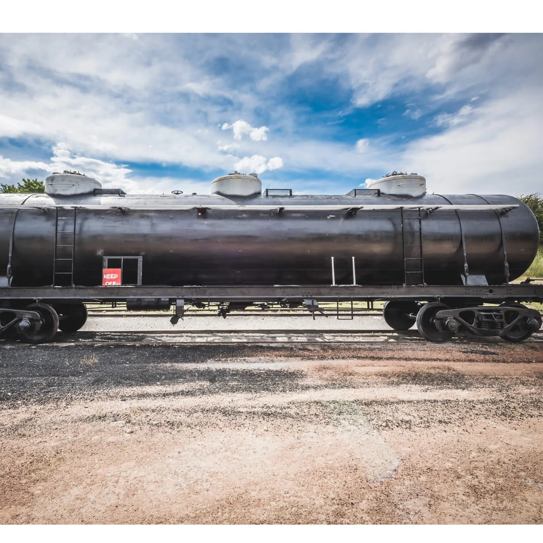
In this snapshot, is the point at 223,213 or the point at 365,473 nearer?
the point at 365,473

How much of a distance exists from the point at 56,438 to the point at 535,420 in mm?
5914

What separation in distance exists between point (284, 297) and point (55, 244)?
19.0ft

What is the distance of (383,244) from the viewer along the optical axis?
8776 mm

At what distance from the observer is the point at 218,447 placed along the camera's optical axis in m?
3.52

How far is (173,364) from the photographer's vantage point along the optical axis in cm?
639

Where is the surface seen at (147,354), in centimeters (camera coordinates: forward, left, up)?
(709, 275, -183)

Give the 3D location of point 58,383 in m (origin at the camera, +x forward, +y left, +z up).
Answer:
(5.12, 3.52, -1.85)

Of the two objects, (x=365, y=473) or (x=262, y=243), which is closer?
(x=365, y=473)

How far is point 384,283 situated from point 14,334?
9657mm

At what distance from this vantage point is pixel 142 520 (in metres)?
2.52

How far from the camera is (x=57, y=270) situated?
7771 millimetres

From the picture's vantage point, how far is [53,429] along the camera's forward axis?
3754 millimetres

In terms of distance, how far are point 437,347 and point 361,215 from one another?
3636mm

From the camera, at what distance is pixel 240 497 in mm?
2768

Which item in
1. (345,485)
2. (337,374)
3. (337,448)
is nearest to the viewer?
(345,485)

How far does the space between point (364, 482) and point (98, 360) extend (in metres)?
5.50

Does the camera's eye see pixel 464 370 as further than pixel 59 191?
No

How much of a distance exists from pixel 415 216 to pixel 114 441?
8281mm

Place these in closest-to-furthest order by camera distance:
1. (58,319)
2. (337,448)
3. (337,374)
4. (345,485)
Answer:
(345,485)
(337,448)
(337,374)
(58,319)

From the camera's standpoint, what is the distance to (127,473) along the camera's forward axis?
118 inches

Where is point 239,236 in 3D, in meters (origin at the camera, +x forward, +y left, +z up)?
(8.34, 0.84, 0.87)

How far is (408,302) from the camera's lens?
33.0 ft
